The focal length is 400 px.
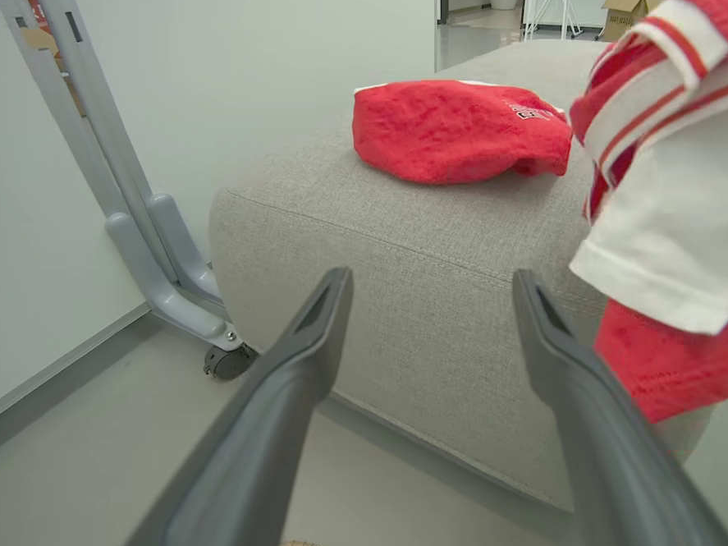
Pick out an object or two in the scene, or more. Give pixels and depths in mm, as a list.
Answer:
- seat (404, 249): 342 mm

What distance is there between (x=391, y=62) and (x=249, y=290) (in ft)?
2.766

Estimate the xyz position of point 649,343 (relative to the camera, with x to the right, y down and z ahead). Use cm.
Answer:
(12.5, 3.1, 16.1)

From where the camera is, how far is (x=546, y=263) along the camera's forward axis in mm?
288

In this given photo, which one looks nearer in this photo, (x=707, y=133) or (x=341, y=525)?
(x=707, y=133)

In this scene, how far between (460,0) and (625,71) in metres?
4.608

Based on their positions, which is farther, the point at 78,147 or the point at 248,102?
the point at 248,102

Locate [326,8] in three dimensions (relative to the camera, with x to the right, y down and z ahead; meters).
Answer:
(-0.078, -0.550, 0.827)

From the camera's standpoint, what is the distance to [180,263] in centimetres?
73.3

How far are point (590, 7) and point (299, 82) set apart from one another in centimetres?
301.5

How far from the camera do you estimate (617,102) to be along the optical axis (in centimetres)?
16.1

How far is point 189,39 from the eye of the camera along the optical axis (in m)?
0.643

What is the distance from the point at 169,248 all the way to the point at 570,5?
3395 millimetres

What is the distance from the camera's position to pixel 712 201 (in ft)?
0.439

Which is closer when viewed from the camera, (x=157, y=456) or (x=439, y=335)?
(x=439, y=335)

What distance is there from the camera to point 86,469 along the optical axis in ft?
1.895

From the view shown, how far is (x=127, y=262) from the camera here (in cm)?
67.6

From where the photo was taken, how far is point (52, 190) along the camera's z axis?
22.45 inches
